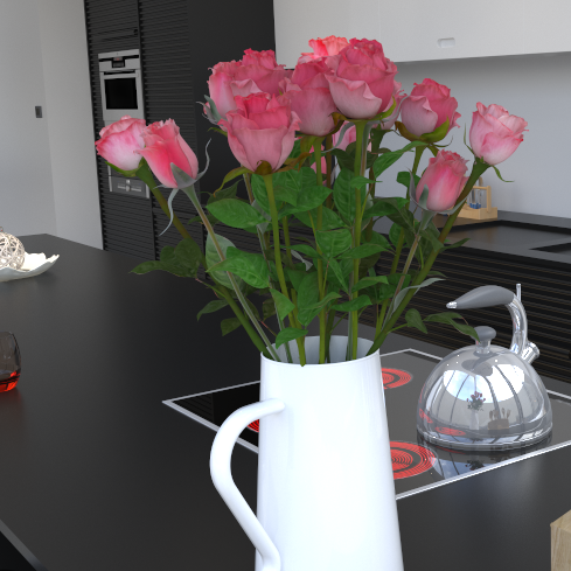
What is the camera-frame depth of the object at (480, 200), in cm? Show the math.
Edge pixels: (458, 214), (497, 214)
Real size parallel to the image plane ≈ 16.6 cm
Size in the image = 497 - 458 = 39 px
Focal length ≈ 1040 px
Depth = focal length × real size / size in the image = 1040 × 16.6 / 39 = 442.7 cm
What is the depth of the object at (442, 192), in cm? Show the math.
Edge pixels: (419, 186), (463, 185)
Real size parallel to the image plane ≈ 19.8 cm
Size in the image = √((463 - 419)² + (186 - 185)²) = 44 px
Depth = focal length × real size / size in the image = 1040 × 19.8 / 44 = 468.0 cm
